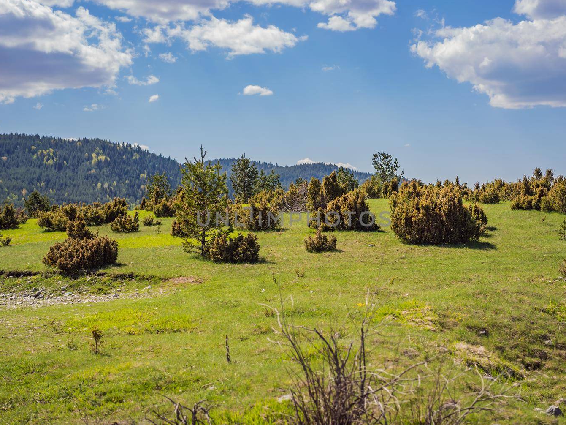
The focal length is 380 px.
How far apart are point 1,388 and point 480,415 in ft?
32.3

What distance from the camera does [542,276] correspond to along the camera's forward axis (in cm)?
1521

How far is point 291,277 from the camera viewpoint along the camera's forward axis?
56.9ft

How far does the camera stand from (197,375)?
328 inches

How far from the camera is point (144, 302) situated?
1564 cm

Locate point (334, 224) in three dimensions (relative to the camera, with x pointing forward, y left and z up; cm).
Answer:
(2997, -413, -97)

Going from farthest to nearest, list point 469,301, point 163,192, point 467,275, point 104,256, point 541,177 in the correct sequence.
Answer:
1. point 163,192
2. point 541,177
3. point 104,256
4. point 467,275
5. point 469,301

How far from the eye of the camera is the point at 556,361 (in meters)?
9.27

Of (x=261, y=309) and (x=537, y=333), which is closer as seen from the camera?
(x=537, y=333)

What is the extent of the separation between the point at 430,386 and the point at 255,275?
1247 cm

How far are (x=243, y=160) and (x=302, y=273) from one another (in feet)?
166

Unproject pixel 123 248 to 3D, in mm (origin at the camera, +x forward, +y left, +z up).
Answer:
(27319, 11385, -2555)

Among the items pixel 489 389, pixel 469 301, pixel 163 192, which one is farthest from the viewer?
pixel 163 192

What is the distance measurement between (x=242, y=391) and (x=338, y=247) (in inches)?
687

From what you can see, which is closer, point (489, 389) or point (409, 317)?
point (489, 389)

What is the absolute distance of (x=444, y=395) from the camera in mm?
6494

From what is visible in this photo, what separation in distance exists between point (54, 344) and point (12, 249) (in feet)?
65.5

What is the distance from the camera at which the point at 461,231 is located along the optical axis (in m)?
23.2

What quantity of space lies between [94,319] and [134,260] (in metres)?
9.28

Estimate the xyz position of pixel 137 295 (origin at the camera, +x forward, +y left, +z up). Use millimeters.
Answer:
(17365, 6603, -3776)

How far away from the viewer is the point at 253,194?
6914cm

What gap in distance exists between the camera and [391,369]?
694cm

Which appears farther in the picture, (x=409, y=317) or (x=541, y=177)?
(x=541, y=177)
